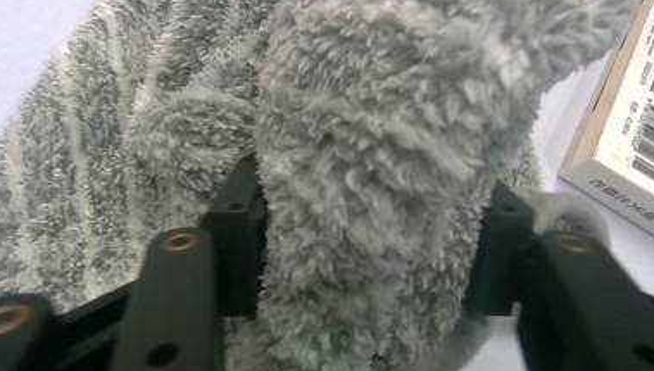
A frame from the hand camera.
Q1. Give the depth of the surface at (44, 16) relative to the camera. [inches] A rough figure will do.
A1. 5 inches

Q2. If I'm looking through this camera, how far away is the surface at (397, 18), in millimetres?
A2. 66 millimetres

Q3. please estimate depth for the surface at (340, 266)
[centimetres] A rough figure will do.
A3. 7 centimetres

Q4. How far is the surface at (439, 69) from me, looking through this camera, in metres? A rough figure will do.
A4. 0.06 metres

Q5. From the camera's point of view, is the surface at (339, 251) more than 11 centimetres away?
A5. nope

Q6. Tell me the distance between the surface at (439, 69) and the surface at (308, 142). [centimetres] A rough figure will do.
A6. 3 centimetres

